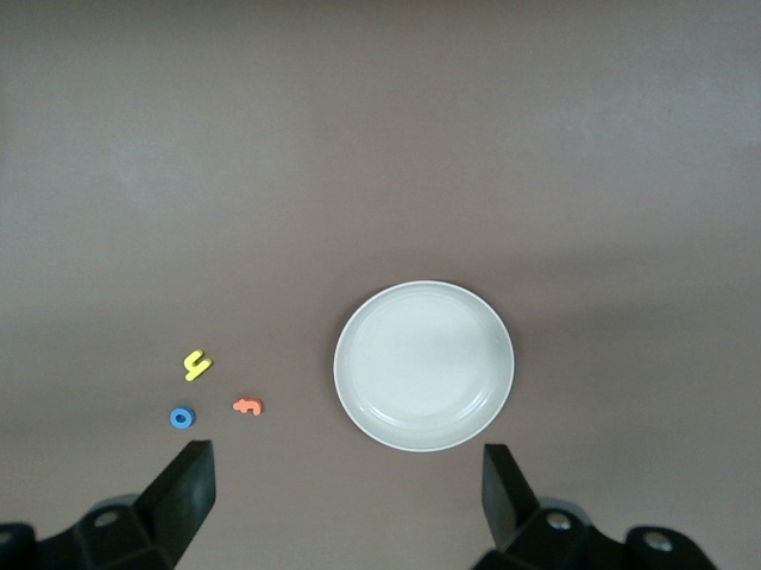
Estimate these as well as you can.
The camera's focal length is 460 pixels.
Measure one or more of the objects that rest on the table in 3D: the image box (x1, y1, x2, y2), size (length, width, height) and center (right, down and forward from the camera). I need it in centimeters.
- white plate: [334, 281, 514, 451]; [19.4, 19.3, 1.7]; [4.8, 9.4, 52.0] cm

